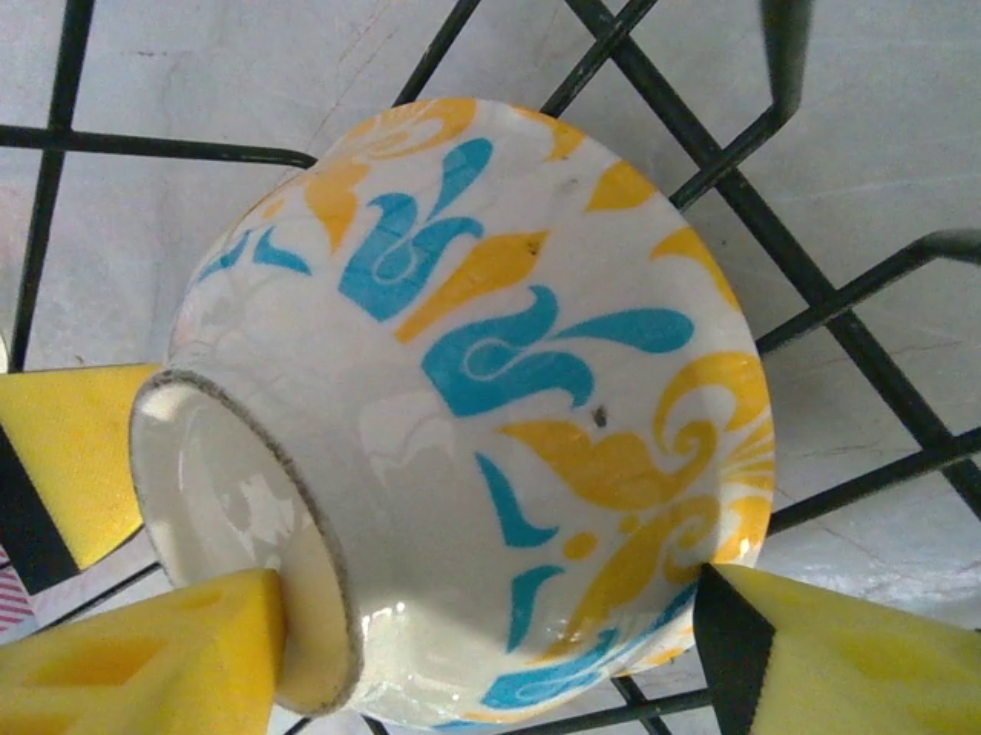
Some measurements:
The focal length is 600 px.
Q1. How far sideways, vertically and forward or back is the bowl seen at (491, 398) from the tool tip?
A1. left: 0.1 cm, up: 3.7 cm, back: 0.3 cm

